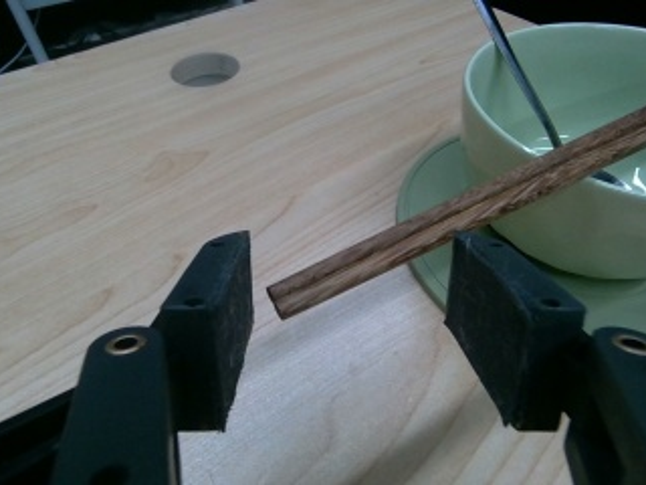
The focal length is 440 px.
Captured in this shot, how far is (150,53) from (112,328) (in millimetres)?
243

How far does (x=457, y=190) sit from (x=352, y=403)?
4.83 inches

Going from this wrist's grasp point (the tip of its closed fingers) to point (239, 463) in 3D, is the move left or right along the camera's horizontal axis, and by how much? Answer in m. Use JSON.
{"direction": "left", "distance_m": 0.034}

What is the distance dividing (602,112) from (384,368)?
168 mm

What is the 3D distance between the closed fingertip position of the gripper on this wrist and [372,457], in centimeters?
7.3

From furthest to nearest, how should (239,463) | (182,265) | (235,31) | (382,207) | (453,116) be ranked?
(235,31) → (453,116) → (382,207) → (182,265) → (239,463)

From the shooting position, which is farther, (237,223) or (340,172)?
(340,172)

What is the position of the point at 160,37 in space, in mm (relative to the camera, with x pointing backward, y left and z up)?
(-351, 132, 167)

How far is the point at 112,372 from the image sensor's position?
61 millimetres

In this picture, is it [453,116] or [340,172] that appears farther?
[453,116]

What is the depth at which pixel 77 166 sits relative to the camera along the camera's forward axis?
24.5 centimetres

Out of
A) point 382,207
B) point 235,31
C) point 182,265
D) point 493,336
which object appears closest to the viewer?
point 493,336

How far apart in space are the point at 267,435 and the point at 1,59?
74.85 inches

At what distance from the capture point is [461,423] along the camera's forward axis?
15.4 cm

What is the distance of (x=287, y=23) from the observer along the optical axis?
36.5 centimetres

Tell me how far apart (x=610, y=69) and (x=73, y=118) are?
0.303 meters

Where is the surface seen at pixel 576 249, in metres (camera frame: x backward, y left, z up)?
(-0.158, -0.090, -0.003)

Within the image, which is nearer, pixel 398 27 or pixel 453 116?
pixel 453 116

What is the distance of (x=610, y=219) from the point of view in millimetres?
138

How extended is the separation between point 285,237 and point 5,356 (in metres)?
0.126

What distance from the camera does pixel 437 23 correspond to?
0.364 metres

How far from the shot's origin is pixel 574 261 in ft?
0.543

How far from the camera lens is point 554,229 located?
155mm

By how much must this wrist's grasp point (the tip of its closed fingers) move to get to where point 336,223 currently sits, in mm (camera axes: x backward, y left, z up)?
(-103, 0, 17)

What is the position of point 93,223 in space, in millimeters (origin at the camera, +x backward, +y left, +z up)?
(-216, 115, 10)

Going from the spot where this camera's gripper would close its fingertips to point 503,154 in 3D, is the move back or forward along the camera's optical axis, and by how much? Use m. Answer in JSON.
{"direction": "forward", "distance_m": 0.036}

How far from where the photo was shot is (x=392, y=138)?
0.860 feet
